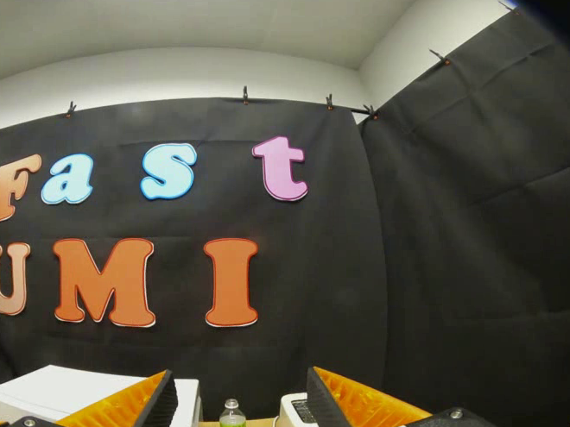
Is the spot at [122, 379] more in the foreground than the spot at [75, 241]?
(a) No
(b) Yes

(b)

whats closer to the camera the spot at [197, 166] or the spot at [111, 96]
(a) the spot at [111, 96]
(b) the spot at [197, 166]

(b)

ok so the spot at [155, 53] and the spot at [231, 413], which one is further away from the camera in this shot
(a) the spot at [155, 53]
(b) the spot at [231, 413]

(a)

